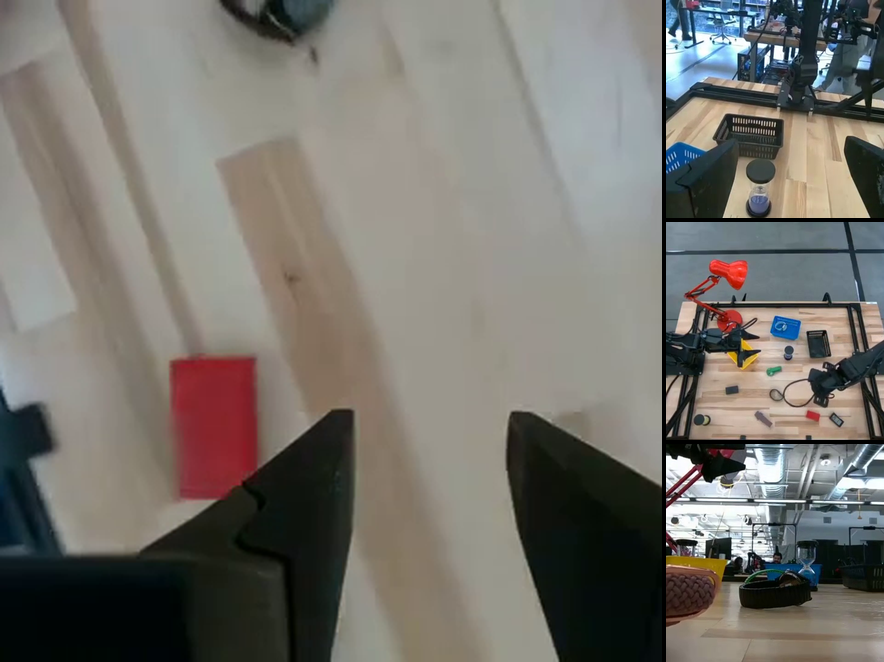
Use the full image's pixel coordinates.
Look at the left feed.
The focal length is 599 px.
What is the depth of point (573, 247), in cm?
24.0
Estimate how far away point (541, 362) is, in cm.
24.6
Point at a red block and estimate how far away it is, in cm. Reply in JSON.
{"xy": [214, 427], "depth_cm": 25.3}
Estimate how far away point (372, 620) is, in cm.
26.8
